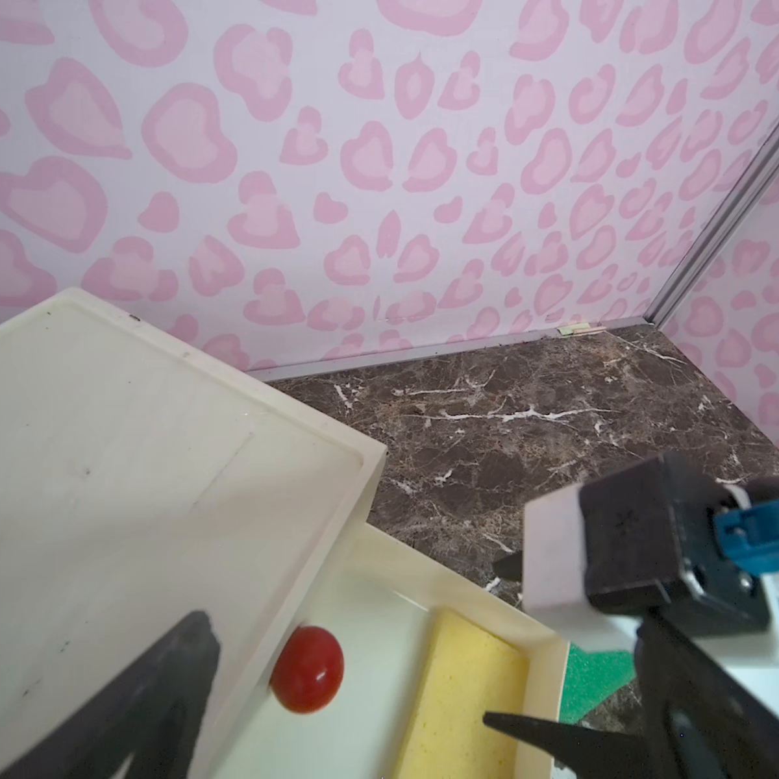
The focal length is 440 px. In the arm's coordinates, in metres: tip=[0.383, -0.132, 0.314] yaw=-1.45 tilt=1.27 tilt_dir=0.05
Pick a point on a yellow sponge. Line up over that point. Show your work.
Yellow sponge: pixel (473, 680)
Going straight down, the gripper lands at: (367, 718)
Offset right in the picture ≈ 0.084 m
Offset up in the picture ≈ 0.045 m
Picture right, in the arm's axes = (cos(yaw), sin(yaw)) = (cos(-1.45), sin(-1.45)) = (0.121, -0.993)
Picture up, in the arm's axes = (-sin(yaw), cos(yaw)) = (0.993, 0.121)
Move = offset right × picture right + offset up × picture up = 0.084 × (0.121, -0.993) + 0.045 × (0.993, 0.121) = (0.055, -0.078) m
Goal = tip + move = (0.383, -0.132) + (0.055, -0.078) = (0.438, -0.210) m
Length of the move = √(0.055² + (-0.078)²) = 0.095 m
Lined up before moving (within 0.02 m)? 0.095 ≥ 0.02, so no
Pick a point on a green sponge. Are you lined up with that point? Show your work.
Green sponge: pixel (599, 672)
Going straight down, the gripper lands at: (367, 718)
Offset right in the picture ≈ 0.219 m
Offset up in the picture ≈ 0.072 m
Picture right, in the arm's axes = (cos(yaw), sin(yaw)) = (cos(-1.45), sin(-1.45)) = (0.121, -0.993)
Picture up, in the arm's axes = (-sin(yaw), cos(yaw)) = (0.993, 0.121)
Move = offset right × picture right + offset up × picture up = 0.219 × (0.121, -0.993) + 0.072 × (0.993, 0.121) = (0.098, -0.209) m
Goal = tip + move = (0.383, -0.132) + (0.098, -0.209) = (0.481, -0.341) m
Length of the move = √(0.098² + (-0.209)²) = 0.231 m
Lined up (within 0.02 m)? 0.231 ≥ 0.02, so no
